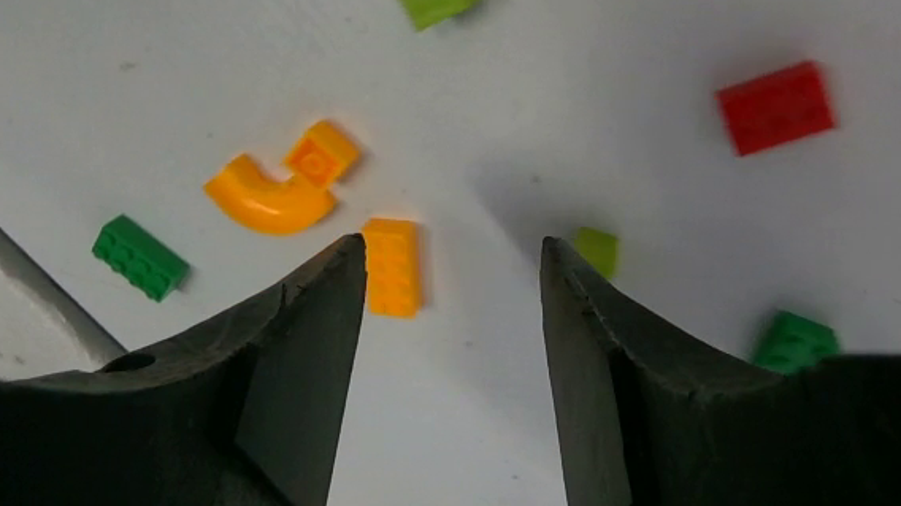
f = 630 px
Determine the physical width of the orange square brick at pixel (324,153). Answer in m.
0.02 meters.
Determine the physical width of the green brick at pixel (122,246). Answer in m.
0.02 meters.
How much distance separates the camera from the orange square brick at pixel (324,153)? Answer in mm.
188 millimeters.
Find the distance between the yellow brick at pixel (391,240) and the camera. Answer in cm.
20 centimeters.
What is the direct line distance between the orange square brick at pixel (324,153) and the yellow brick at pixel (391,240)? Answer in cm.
3 centimeters.
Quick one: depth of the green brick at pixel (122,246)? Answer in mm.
225 millimeters.
